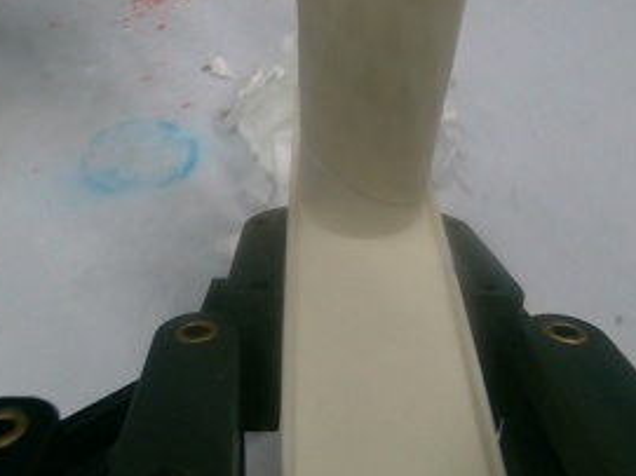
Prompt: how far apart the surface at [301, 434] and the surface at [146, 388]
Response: Around 2.0 centimeters.

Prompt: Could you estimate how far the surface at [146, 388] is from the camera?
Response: Around 6.1 centimeters.

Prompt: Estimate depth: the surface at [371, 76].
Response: Around 7.9 centimeters.

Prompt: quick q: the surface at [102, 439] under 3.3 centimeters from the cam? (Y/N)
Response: N.

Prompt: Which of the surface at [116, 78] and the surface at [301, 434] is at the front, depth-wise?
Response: The surface at [301, 434].

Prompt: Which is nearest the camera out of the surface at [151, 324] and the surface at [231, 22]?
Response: The surface at [151, 324].

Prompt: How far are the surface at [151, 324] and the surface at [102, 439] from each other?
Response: Around 10.5 centimeters.

